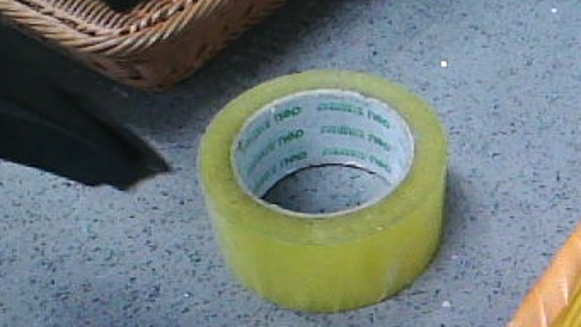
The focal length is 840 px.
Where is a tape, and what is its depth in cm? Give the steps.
Location: (336, 261)
Endpoints: (203, 190), (443, 190)
Span in pixels = 443 - 203 = 240 px
Real span: about 10.3 cm
Distance from the camera = focal length * real span / span in pixels = 840 * 10.3 / 240 = 36.0 cm
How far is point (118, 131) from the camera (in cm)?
24.7
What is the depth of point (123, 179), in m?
0.25
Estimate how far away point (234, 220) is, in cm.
34.7
